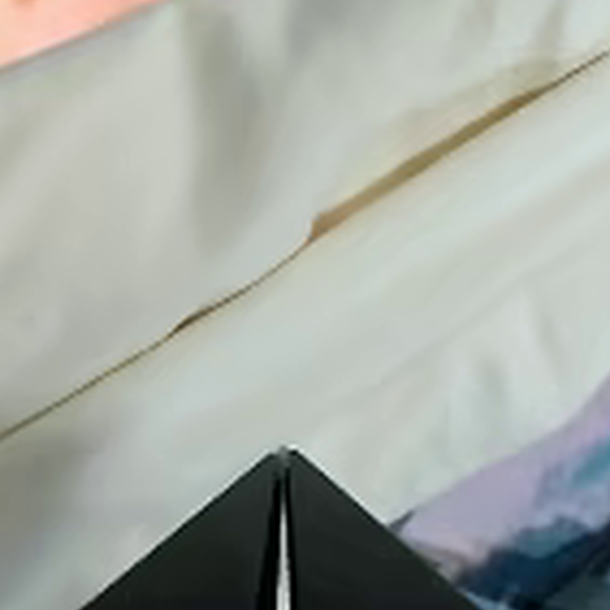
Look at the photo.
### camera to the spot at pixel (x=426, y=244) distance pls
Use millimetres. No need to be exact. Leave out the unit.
261

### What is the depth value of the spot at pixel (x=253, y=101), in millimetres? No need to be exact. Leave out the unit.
217

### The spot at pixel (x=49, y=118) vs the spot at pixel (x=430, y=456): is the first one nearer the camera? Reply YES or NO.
YES.

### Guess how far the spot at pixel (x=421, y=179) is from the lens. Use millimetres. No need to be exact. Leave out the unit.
260

